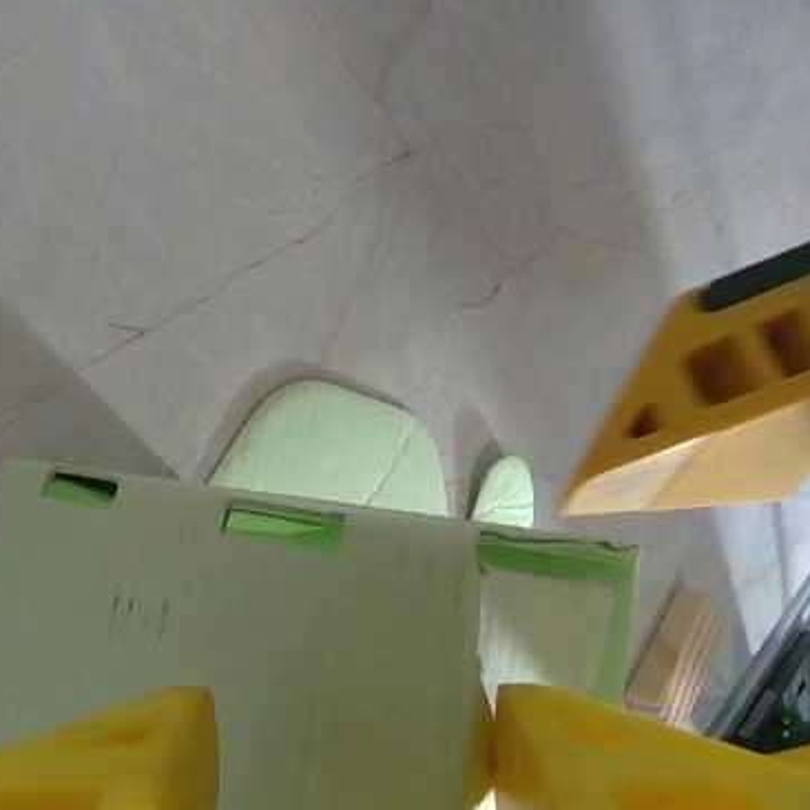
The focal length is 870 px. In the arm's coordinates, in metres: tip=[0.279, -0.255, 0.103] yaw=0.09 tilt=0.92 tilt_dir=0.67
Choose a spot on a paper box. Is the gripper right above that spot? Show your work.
Paper box: at (313, 647)
Spot straight below the gripper: (350, 734)
Gap right in the picture ≈ 0.002 m
Gap up in the picture ≈ 0.008 m
Picture right, in the arm's axes = (cos(yaw), sin(yaw)) = (cos(0.09), sin(0.09)) = (0.996, 0.090)
Picture up, in the arm's axes = (-sin(yaw), cos(yaw)) = (-0.090, 0.996)
Move = gap right × picture right + gap up × picture up = 0.002 × (0.996, 0.090) + 0.008 × (-0.090, 0.996) = (0.001, 0.008) m
New position = tip + move = (0.279, -0.255) + (0.001, 0.008) = (0.280, -0.247) m
Distance to move = √(0.001² + 0.008²) = 0.008 m
Lined up (within 0.02 m)? 0.008 < 0.02, so yes
